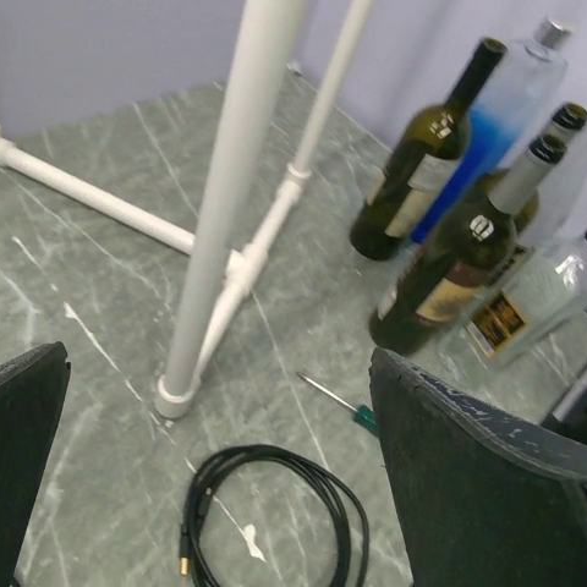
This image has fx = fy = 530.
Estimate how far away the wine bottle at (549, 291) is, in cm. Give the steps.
True size ~ 7.0 cm
Endpoints: (524, 263), (572, 316)
Apparent size = sqrt((572 - 524)**2 + (316 - 263)**2) = 72 px
Distance from the camera = focal length * true size / apparent size = 530 * 7.0 / 72 = 51.5 cm
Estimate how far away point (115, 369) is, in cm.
54.0
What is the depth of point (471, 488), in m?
0.09
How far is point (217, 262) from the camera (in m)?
0.34
